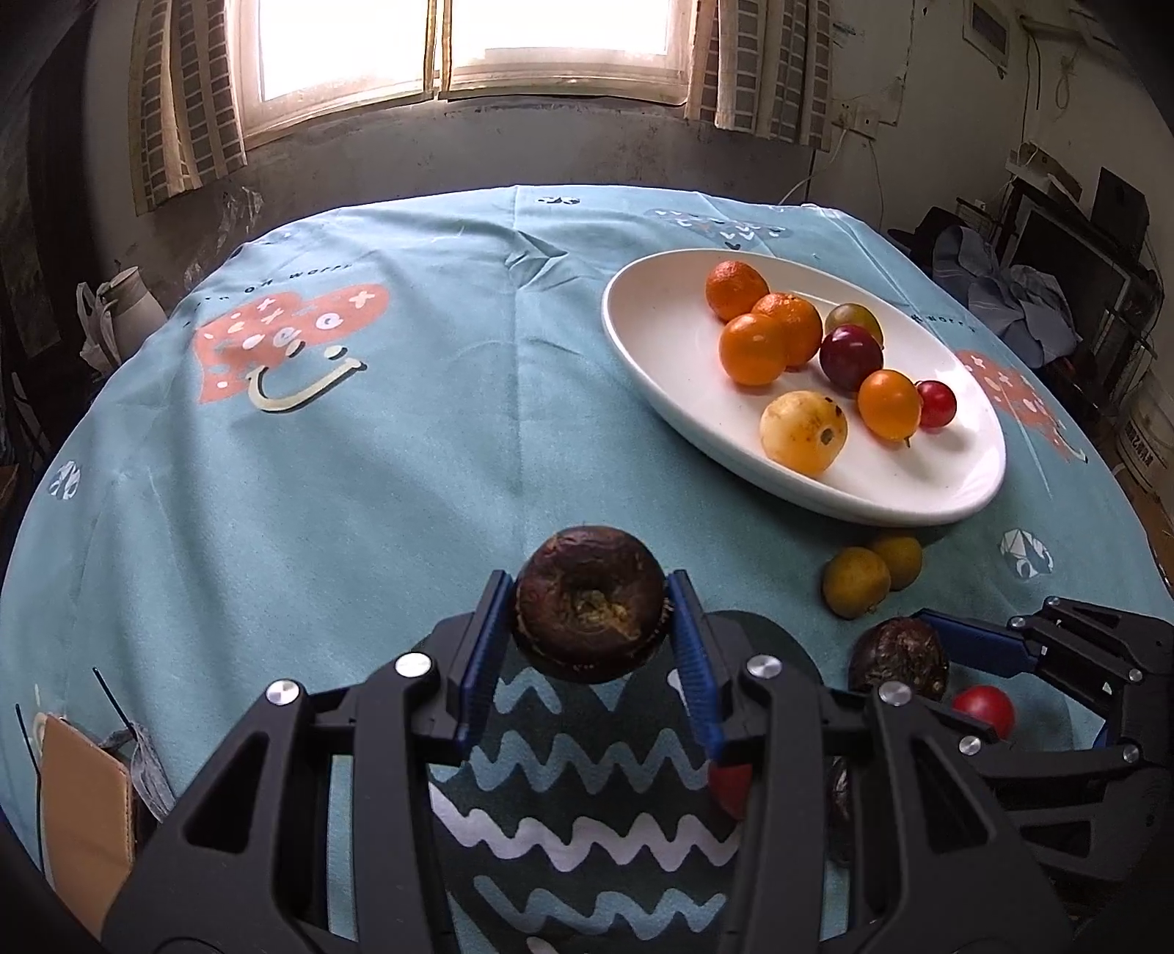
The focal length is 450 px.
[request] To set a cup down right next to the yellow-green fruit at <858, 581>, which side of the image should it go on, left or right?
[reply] right
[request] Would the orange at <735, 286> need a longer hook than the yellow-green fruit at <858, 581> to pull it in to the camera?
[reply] yes
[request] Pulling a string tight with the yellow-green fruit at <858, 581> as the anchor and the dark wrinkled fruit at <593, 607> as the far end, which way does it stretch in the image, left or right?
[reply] left
